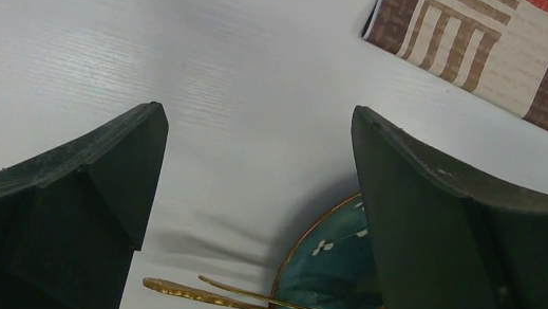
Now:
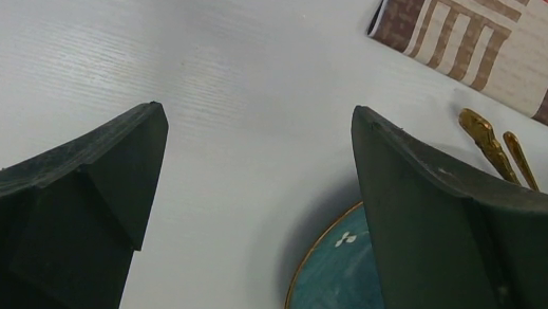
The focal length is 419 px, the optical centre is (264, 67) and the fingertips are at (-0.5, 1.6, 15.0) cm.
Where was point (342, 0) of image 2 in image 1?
[337, 4]
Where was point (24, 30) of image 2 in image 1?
[31, 32]
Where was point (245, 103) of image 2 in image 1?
[243, 103]
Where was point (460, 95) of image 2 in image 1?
[452, 96]
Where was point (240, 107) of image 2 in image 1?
[238, 107]
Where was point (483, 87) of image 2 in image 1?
[474, 88]
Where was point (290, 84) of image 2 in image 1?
[287, 85]
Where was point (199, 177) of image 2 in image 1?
[196, 175]
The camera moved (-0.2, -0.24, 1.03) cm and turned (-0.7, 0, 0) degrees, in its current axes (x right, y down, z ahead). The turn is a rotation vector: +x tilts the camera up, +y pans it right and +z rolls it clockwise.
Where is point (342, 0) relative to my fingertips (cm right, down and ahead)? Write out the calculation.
In image 1: (337, 4)
Lens distortion: small
With the camera's turn undone = (337, 4) rotated by (0.7, 0, 0) degrees = (337, -1)
Parallax in x = 337 - 342 = -5 px, too small to triangulate
Depth: about 28.2 cm
Right of the camera = (x - centre x) * depth / focal length = (342 - 264) * 28.2 / 419 = 5.2 cm
Down from the camera = (y - centre y) * depth / focal length = (0 - 67) * 28.2 / 419 = -4.5 cm
Offset = (right, down, depth) - fingertips = (5.2, -4.5, 28.2) - (-0.5, 1.6, 15.0) = (5.7, -6.1, 13.2) cm
If I closed now, would that point be between the fingertips? no
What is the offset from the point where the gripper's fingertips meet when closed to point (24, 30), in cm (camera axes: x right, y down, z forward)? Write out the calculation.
In image 1: (31, 32)
Lens distortion: small
With the camera's turn undone = (31, 32) rotated by (0.7, 0, 0) degrees = (31, 27)
Parallax in x = 31 - 24 = 7 px, too small to triangulate
Depth: about 24.6 cm
Right of the camera = (x - centre x) * depth / focal length = (24 - 264) * 24.6 / 419 = -14.1 cm
Down from the camera = (y - centre y) * depth / focal length = (30 - 67) * 24.6 / 419 = -2.2 cm
Offset = (right, down, depth) - fingertips = (-14.1, -2.2, 24.6) - (-0.5, 1.6, 15.0) = (-13.6, -3.8, 9.6) cm
If I closed now, would that point be between the fingertips? no
